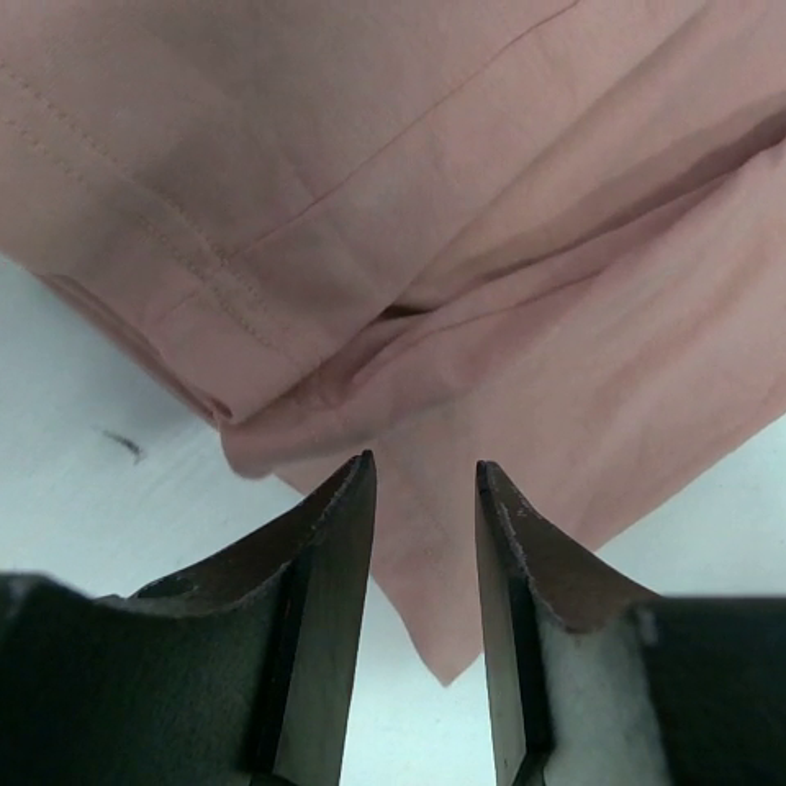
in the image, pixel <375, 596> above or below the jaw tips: below
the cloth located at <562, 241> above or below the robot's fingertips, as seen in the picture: above
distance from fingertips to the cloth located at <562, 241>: 7 centimeters
